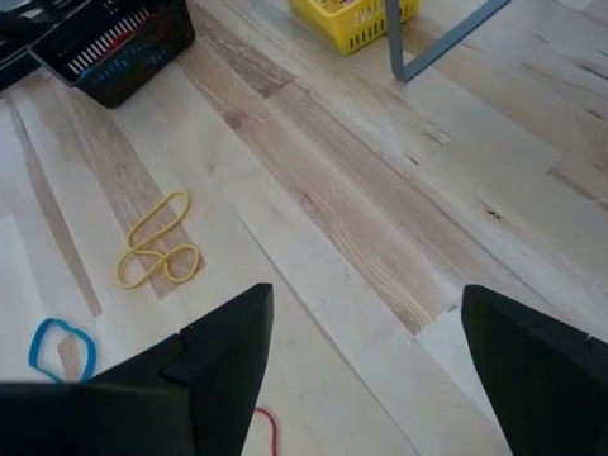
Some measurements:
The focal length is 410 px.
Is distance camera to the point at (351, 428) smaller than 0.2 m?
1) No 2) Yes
1

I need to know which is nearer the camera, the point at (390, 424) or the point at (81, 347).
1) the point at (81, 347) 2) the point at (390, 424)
2

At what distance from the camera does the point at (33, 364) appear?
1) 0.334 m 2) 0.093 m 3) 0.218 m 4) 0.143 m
1

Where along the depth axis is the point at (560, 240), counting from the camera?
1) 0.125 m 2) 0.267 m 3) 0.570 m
2

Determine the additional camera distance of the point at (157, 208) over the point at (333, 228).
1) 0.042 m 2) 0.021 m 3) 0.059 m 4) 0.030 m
3

